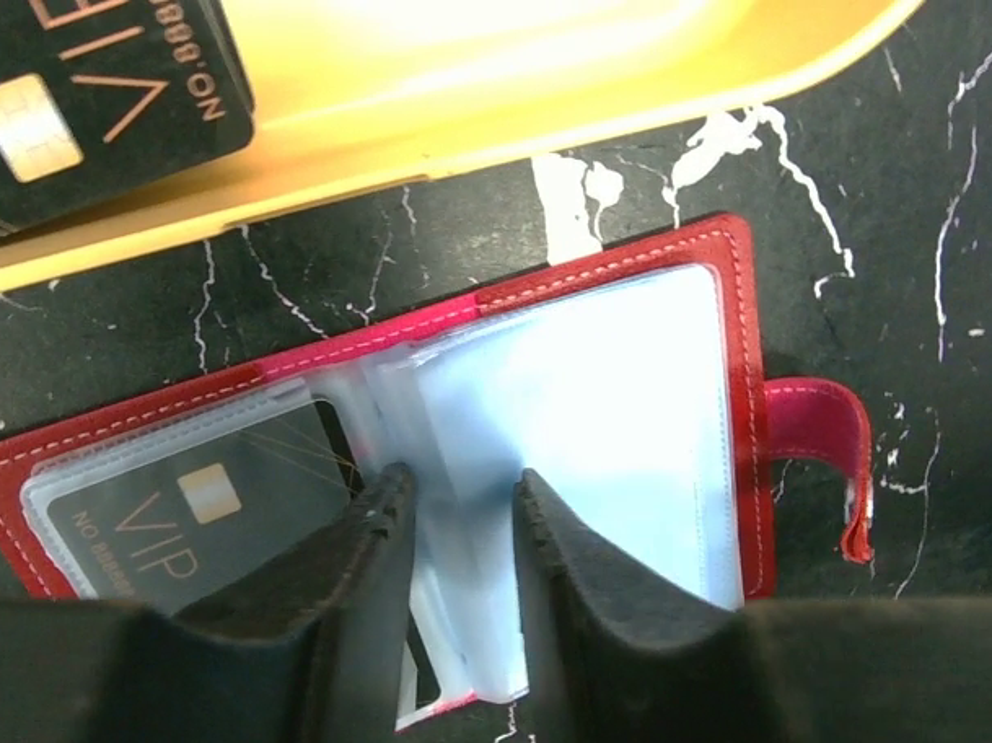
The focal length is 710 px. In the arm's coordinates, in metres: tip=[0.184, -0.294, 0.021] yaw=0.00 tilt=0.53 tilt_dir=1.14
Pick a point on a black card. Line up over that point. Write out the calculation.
Black card: at (175, 528)
Going straight down, the gripper lands at: (459, 481)
Gap right in the image ~ -0.057 m
Gap up in the image ~ -0.003 m
Image right, in the arm's axes = (cos(yaw), sin(yaw)) = (cos(0.00), sin(0.00)) = (1.000, 0.000)
Image up, in the arm's axes = (-sin(yaw), cos(yaw)) = (0.000, 1.000)
Move = gap right * image right + gap up * image up = -0.057 * (1.000, 0.000) + (-0.003) * (0.000, 1.000) = (-0.057, -0.003) m
Goal = tip + move = (0.184, -0.294) + (-0.057, -0.003) = (0.127, -0.297) m
Length of the move = sqrt((-0.057)**2 + (-0.003)**2) = 0.057 m
Lined up before moving (within 0.02 m)? 0.057 >= 0.02, so no
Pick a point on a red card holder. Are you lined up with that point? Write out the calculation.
Red card holder: at (816, 427)
Going straight down, the gripper lands at: (459, 481)
Gap right in the image ~ 0.086 m
Gap up in the image ~ 0.004 m
Image right, in the arm's axes = (cos(yaw), sin(yaw)) = (cos(0.00), sin(0.00)) = (1.000, 0.000)
Image up, in the arm's axes = (-sin(yaw), cos(yaw)) = (0.000, 1.000)
Move = gap right * image right + gap up * image up = 0.086 * (1.000, 0.000) + 0.004 * (0.000, 1.000) = (0.086, 0.004) m
Goal = tip + move = (0.184, -0.294) + (0.086, 0.004) = (0.270, -0.290) m
Length of the move = sqrt(0.086**2 + 0.004**2) = 0.086 m
Lined up (within 0.02 m)? 0.086 >= 0.02, so no
